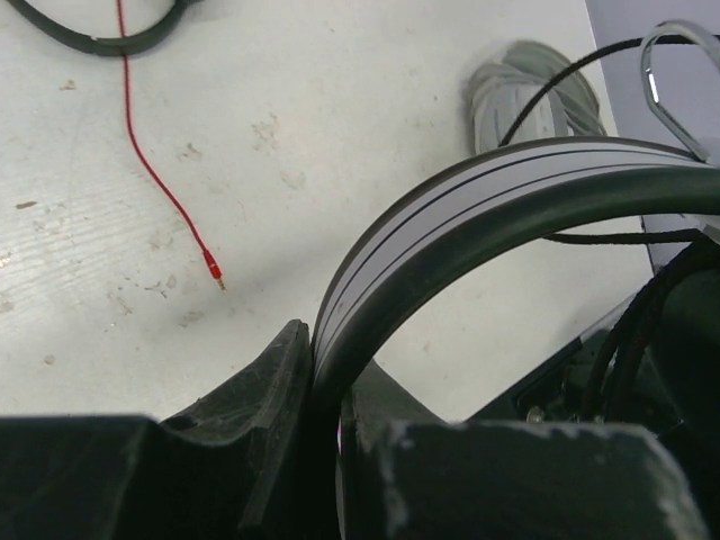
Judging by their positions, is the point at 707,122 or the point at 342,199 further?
the point at 707,122

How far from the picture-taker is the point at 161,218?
378 millimetres

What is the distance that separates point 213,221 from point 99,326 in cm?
11.9

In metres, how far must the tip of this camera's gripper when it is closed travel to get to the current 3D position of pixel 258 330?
0.28

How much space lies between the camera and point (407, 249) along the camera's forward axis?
0.310 ft

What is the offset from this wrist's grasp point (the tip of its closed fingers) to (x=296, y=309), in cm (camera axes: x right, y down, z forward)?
(-4.6, 1.7, 28.7)

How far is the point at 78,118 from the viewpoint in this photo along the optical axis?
0.35 m

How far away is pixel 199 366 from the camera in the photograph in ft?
1.28

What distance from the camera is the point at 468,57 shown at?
1.820 ft

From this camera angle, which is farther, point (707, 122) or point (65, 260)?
point (707, 122)

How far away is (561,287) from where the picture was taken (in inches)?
24.69

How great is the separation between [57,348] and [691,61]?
2.609 ft

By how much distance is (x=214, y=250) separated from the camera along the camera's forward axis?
399mm

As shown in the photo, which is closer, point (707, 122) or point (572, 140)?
point (572, 140)

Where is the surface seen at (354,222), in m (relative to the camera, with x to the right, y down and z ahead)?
(-0.005, -0.046, 0.470)

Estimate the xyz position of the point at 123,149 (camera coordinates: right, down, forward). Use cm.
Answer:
(-18.1, -9.2, 36.5)

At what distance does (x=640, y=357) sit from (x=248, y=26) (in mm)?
403

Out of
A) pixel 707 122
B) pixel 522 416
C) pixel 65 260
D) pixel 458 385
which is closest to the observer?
pixel 65 260

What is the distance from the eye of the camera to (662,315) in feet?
0.45

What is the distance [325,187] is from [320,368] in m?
0.37

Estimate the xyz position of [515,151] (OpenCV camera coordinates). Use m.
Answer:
(0.033, -0.025, 0.105)

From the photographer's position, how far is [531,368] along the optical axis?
1.953 ft

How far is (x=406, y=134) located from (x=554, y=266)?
0.868 feet

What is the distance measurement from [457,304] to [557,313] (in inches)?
6.65

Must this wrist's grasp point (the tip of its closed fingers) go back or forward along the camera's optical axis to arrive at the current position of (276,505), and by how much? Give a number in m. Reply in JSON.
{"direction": "back", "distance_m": 0.084}

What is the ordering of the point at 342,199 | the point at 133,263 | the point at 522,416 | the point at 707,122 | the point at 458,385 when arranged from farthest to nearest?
the point at 707,122, the point at 522,416, the point at 458,385, the point at 342,199, the point at 133,263

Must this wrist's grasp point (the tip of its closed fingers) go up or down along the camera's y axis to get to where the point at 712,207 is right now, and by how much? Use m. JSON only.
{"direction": "up", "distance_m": 0.029}
